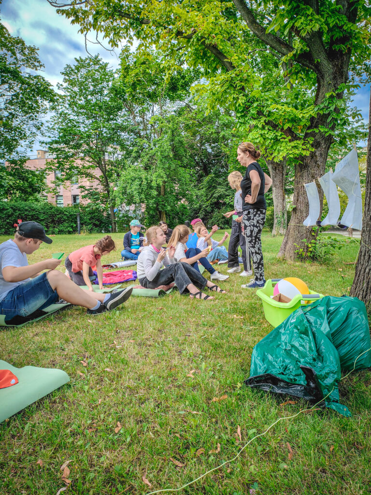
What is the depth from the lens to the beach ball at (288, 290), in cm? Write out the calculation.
Edge pixels: (274, 287), (300, 292)
Physical size parallel to the image plane: about 28.1 cm
Apparent size = sqrt((300 - 274)^2 + (292 - 287)^2) = 26 px
Focal length: about 270 px
Depth = focal length * physical size / apparent size = 270 * 28.1 / 26 = 291.8 cm
